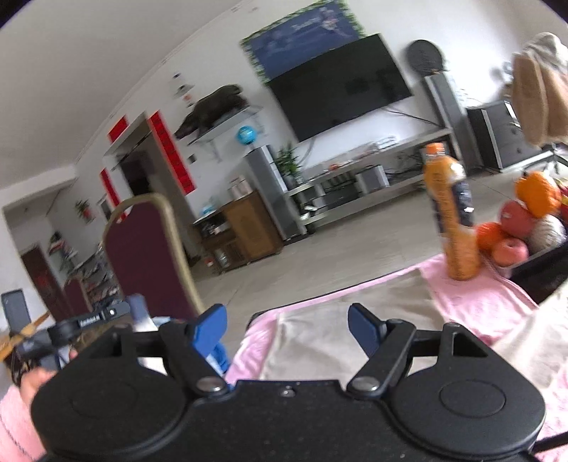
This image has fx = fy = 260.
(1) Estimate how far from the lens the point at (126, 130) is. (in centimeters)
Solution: 285.4 centimeters.
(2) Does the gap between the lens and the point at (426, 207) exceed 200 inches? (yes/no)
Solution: No.
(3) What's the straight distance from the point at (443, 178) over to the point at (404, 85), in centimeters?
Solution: 215.2 centimeters.
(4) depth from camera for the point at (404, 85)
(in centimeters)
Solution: 192.9 centimeters.
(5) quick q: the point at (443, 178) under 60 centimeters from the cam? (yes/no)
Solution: Yes.
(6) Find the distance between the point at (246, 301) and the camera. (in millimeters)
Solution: 1930 millimeters.
